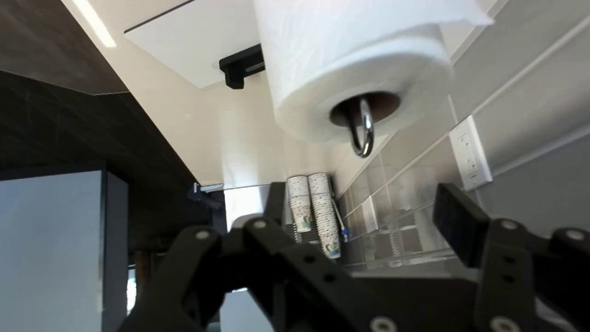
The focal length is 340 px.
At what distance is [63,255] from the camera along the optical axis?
282.0cm

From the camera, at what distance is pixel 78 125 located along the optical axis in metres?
2.478

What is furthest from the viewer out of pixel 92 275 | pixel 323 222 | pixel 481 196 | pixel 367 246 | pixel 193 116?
pixel 92 275

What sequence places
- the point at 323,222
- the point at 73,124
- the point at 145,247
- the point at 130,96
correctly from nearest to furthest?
the point at 323,222, the point at 130,96, the point at 73,124, the point at 145,247

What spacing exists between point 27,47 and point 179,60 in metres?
1.545

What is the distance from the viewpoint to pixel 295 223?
146.2 centimetres

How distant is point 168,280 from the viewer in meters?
0.092

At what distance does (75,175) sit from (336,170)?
2.641m

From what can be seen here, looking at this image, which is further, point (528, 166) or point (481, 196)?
point (481, 196)

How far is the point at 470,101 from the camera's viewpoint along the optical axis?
551 millimetres

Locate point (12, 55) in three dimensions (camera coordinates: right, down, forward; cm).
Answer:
(-141.4, -55.4, 168.2)

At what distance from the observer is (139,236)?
20.540 ft

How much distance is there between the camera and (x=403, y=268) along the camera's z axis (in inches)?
35.58

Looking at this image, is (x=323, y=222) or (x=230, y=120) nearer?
(x=230, y=120)

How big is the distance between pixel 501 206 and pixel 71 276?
10.656ft

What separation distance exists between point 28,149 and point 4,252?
34.42 inches

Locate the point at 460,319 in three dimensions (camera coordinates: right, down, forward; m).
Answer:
(0.039, 0.036, 0.080)

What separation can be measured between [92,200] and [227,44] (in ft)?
9.725

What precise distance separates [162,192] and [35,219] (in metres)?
1.514

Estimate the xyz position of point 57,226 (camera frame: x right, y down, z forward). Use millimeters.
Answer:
(-2044, 507, 2881)

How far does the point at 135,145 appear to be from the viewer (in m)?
2.923

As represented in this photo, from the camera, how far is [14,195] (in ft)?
9.564

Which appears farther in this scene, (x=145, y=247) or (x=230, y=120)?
(x=145, y=247)
